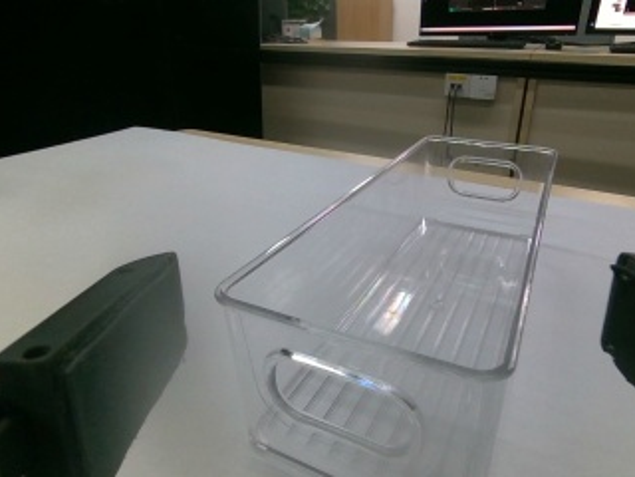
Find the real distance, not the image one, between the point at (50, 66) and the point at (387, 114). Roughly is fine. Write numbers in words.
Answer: Three feet.
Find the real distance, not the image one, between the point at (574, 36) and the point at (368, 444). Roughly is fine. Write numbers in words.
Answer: Six feet.
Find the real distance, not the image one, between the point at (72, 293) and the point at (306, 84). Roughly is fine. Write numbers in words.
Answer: Five feet.
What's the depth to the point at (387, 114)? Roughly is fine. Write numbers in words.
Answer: Five feet.
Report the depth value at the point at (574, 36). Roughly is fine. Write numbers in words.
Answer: Five feet.
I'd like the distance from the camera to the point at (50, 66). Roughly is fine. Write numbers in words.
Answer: Four feet.
